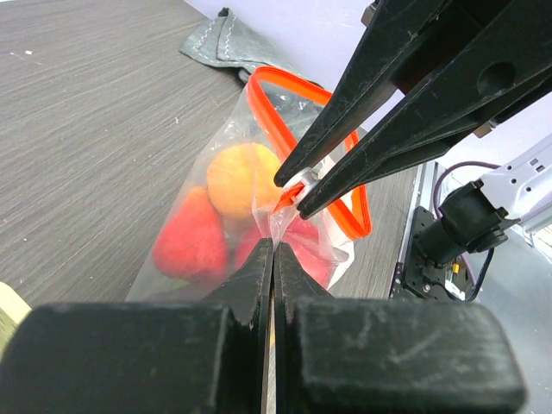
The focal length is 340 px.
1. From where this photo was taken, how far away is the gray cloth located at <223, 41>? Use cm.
Roughly 69 cm from the viewpoint.
